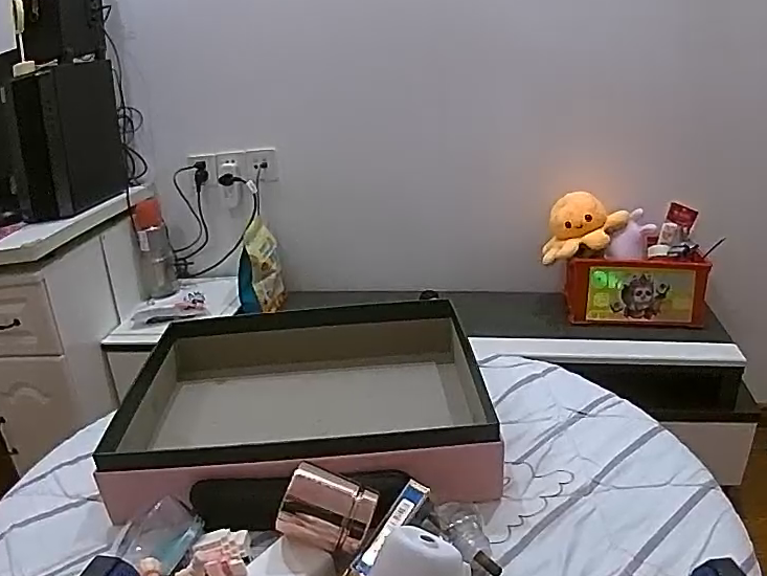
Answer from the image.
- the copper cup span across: 2.1 in.
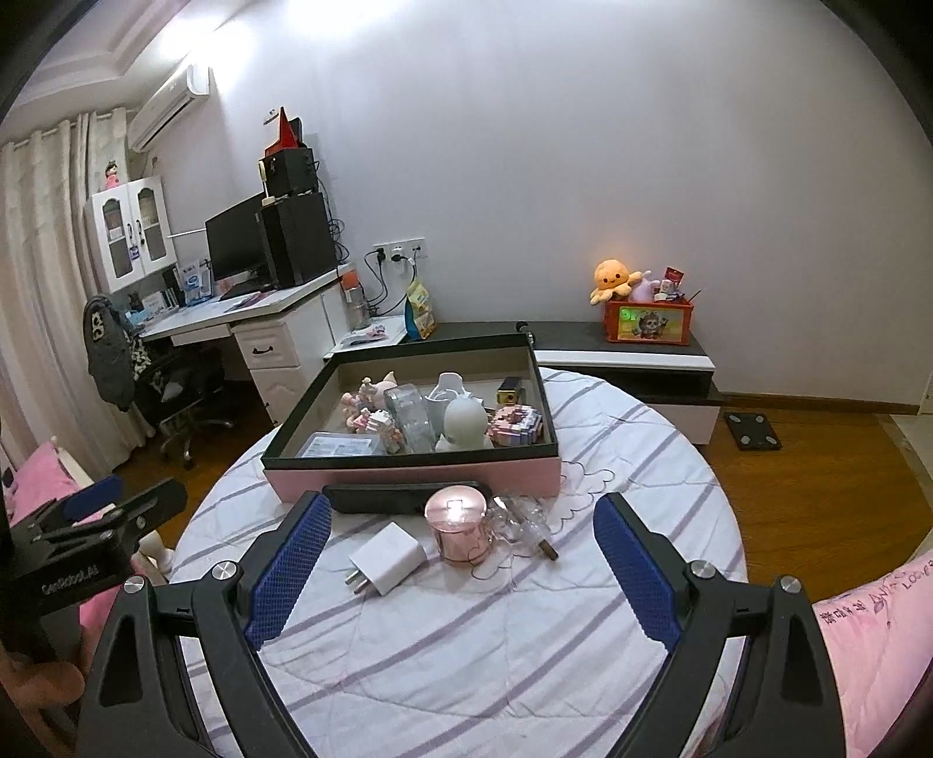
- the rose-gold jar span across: 1.5 in.
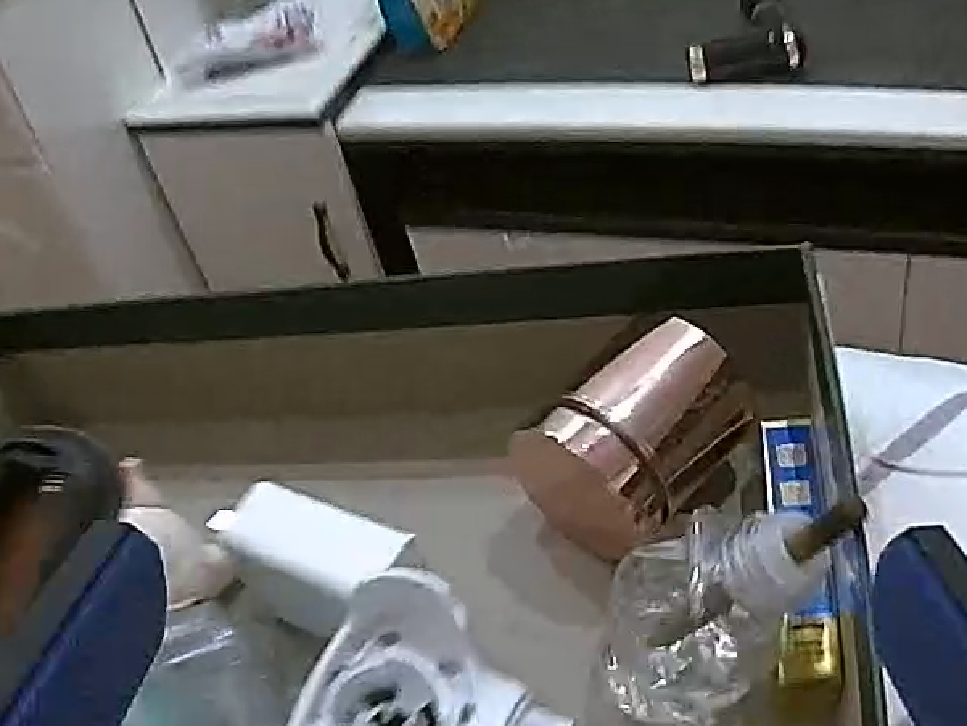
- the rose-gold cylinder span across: 1.6 in.
